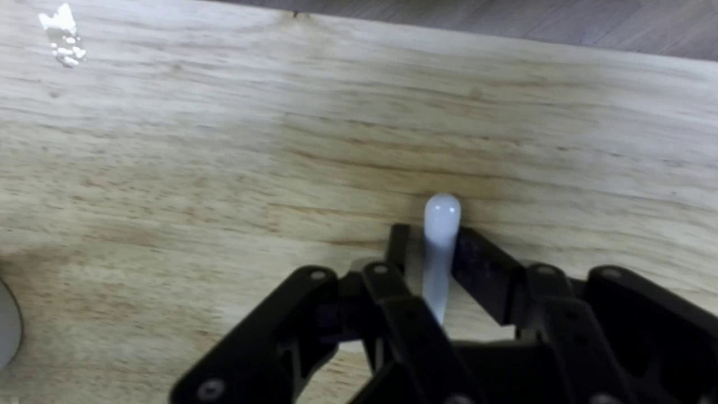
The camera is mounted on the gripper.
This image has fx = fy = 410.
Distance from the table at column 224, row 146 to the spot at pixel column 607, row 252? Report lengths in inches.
That's roughly 6.3 inches.
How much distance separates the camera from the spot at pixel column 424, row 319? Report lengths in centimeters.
Depth: 9.6 centimeters.
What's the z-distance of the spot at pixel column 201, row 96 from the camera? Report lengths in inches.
The spot at pixel column 201, row 96 sits about 6.3 inches away.
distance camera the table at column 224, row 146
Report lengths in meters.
0.164 meters from the camera.
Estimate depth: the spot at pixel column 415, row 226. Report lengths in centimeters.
Maybe 16.9 centimeters.
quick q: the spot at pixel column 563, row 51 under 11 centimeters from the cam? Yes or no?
no
